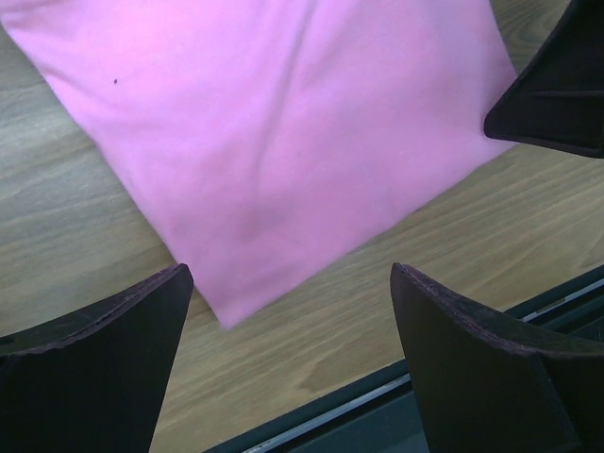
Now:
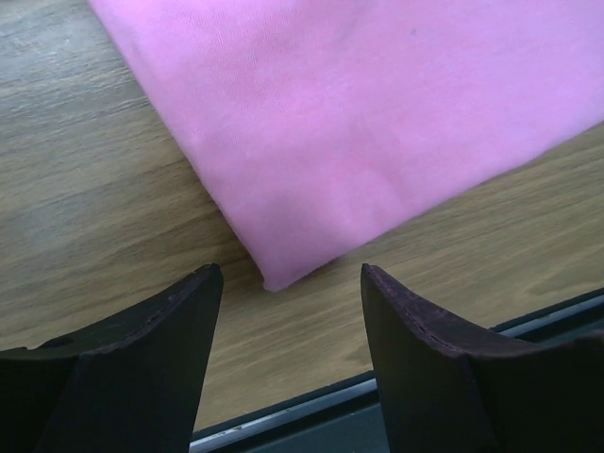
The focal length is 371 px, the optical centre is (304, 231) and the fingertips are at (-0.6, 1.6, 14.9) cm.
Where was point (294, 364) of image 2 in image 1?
[257, 394]
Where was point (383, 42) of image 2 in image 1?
[281, 162]
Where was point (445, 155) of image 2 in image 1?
[336, 226]
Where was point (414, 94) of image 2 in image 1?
[307, 190]
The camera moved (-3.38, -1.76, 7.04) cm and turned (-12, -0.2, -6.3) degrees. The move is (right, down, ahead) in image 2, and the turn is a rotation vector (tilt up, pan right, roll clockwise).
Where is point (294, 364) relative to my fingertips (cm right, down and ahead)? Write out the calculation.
In image 1: (257, 394)
Lens distortion: small
Corrected for the turn = (257, 394) rotated by (12, 0.2, 6.3) degrees = (249, 303)
Shift in y = 303 - 364 = -61 px
Pixels from centre = 303 - 231 = 72 px
Depth = (focal length * move down - pixels from centre * move ahead) / shift = (371 * (-1.76) - 72 * 7.04) / (-61) = (-652.96 - 506.88) / (-61) = -1159.84 / (-61) = 19.0 cm
Right of the camera = (x - centre x) * depth / focal length = (294 - 304) * 19.0 / 371 = -0.5 cm
Down from the camera = (y - centre y) * depth / focal length = (364 - 231) * 19.0 / 371 = 6.8 cm
From the fingertips = (right, down, depth) - fingertips = (-0.5, 6.8, 19.0) - (-0.6, 1.6, 14.9) = (0.1, 5.2, 4.1) cm
Between the fingers? no
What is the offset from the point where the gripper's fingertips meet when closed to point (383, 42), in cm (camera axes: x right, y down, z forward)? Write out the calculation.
In image 1: (281, 162)
Lens distortion: small
Corrected for the turn = (281, 162) rotated by (12, 0.2, 6.3) degrees = (294, 75)
Shift in x = 294 - 383 = -89 px
Pixels from centre = 294 - 304 = -10 px
Depth = (focal length * move right - pixels from centre * move ahead) / shift = (371 * (-3.38) - (-10) * 7.04) / (-89) = (-1253.98 - (-70.4)) / (-89) = -1183.58 / (-89) = 13.3 cm
Right of the camera = (x - centre x) * depth / focal length = (383 - 304) * 13.3 / 371 = 2.8 cm
Down from the camera = (y - centre y) * depth / focal length = (42 - 231) * 13.3 / 371 = -6.8 cm
From the fingertips = (right, down, depth) - fingertips = (2.8, -6.8, 13.3) - (-0.6, 1.6, 14.9) = (3.4, -8.4, -1.6) cm
Between the fingers? no
